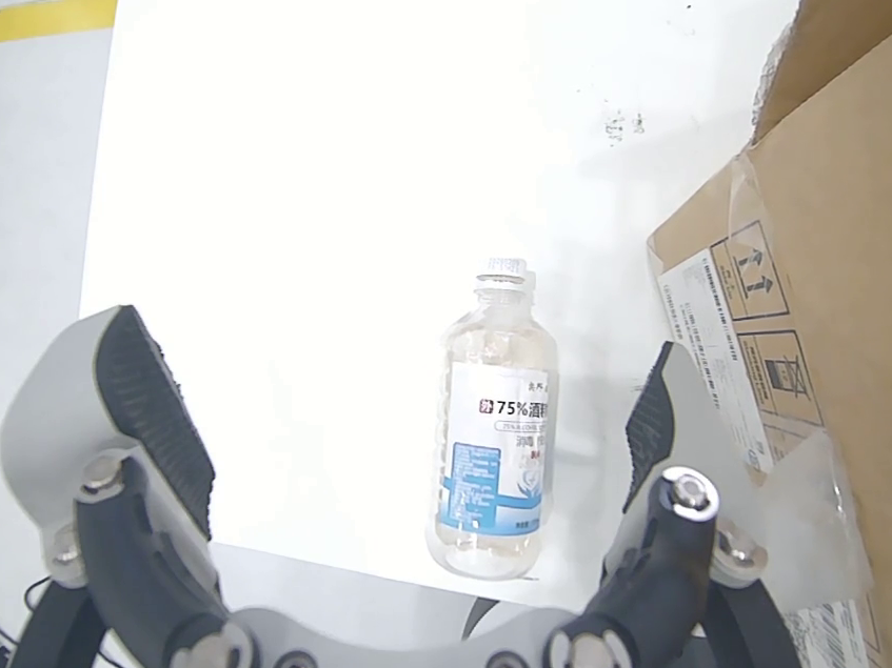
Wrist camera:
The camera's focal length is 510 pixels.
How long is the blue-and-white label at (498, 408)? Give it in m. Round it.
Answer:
I make the blue-and-white label at (498, 408) about 0.09 meters.
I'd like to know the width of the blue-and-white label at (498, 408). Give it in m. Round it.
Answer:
Just about 0.05 meters.
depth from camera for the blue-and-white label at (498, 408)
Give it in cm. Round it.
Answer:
Close to 27 centimeters.
